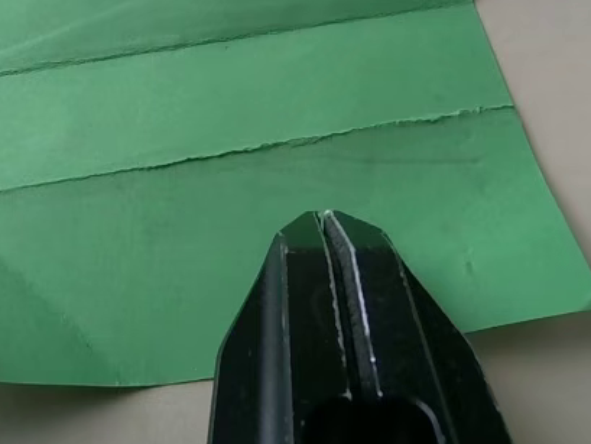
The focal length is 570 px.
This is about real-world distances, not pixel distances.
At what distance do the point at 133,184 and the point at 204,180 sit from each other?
1.4cm

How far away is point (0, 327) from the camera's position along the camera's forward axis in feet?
0.308

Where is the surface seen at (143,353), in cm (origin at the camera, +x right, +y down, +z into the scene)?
(-2.5, 2.2, 9.5)

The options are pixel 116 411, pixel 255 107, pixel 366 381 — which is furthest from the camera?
pixel 255 107

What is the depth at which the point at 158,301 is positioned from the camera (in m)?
0.099

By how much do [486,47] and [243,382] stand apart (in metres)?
0.094

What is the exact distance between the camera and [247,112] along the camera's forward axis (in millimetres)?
119

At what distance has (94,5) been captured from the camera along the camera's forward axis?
0.436 ft

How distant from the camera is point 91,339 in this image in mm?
96

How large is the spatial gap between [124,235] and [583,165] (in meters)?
0.086

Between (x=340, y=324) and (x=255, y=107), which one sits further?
(x=255, y=107)

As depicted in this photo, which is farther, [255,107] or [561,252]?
[255,107]

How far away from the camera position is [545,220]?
0.103m

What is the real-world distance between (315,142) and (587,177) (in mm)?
51

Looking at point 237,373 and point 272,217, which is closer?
point 237,373

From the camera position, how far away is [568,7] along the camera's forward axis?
121 mm

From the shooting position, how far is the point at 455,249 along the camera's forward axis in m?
0.101

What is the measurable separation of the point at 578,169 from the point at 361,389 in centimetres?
6.8

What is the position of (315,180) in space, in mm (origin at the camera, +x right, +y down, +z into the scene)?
(4, -8, 110)

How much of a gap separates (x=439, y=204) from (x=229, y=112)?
0.155 feet

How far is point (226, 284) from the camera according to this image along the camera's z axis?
10.1 centimetres

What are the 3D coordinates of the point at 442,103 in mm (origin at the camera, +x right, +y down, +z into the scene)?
(30, -24, 116)

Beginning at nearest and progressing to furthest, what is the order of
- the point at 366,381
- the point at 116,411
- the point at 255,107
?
the point at 366,381 < the point at 116,411 < the point at 255,107
